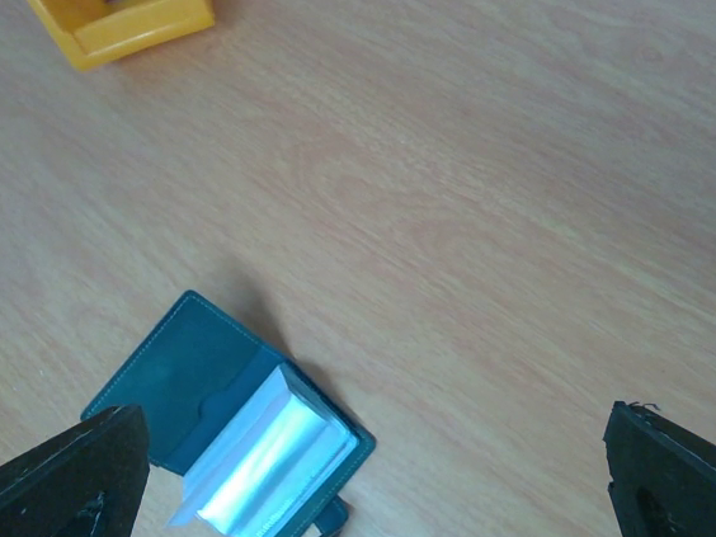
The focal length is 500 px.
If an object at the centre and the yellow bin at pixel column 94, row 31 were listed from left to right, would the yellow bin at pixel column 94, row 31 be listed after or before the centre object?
Before.
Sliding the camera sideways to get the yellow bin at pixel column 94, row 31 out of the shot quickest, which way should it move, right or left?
Right.
